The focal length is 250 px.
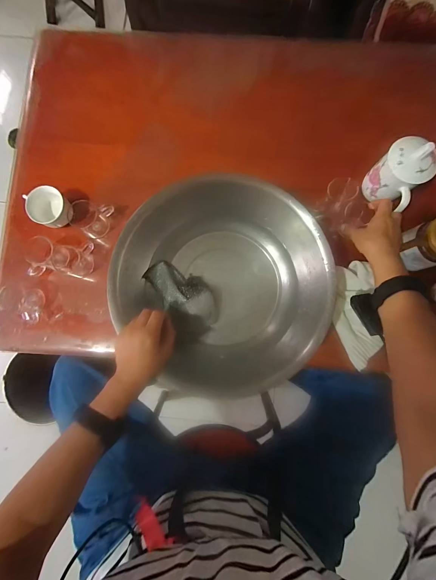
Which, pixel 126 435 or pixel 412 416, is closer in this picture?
pixel 412 416

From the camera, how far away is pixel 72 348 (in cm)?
51.3

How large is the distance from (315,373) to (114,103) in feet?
2.59

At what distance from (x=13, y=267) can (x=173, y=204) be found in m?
0.36

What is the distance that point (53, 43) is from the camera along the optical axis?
57.4cm

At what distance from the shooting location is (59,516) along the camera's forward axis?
0.29 metres

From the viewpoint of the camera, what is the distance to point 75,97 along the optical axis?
570mm

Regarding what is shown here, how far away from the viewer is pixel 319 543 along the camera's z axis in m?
0.44

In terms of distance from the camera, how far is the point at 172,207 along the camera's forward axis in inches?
18.21

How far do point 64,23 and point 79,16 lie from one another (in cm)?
8.8

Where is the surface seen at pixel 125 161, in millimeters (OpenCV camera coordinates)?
(-216, -299, 584)

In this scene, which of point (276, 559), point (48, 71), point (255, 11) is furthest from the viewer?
point (255, 11)

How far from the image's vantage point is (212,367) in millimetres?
503

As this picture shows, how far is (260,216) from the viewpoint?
1.577 ft

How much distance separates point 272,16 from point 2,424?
7.274 feet

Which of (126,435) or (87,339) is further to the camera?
(87,339)

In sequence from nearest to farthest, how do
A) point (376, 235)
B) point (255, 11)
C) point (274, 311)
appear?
point (376, 235) < point (274, 311) < point (255, 11)

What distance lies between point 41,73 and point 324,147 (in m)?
0.67

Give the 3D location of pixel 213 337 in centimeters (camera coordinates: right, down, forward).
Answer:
(-0.9, 9.6, 50.5)

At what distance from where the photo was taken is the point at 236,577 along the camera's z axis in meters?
0.23

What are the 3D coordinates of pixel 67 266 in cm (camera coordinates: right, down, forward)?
(-31.4, -4.9, 52.2)

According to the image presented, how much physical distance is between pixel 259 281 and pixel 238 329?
0.356 ft

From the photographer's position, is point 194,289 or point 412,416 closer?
point 412,416
